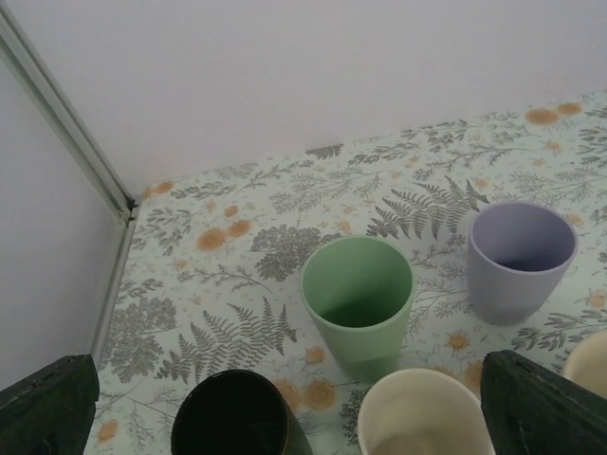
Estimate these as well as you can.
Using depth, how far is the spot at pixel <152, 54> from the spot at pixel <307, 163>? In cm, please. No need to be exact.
26
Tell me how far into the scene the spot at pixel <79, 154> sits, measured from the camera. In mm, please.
571
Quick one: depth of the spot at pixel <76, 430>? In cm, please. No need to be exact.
8
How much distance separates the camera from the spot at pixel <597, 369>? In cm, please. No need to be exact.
26
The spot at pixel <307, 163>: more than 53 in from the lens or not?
No.
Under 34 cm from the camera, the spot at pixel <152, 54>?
No.
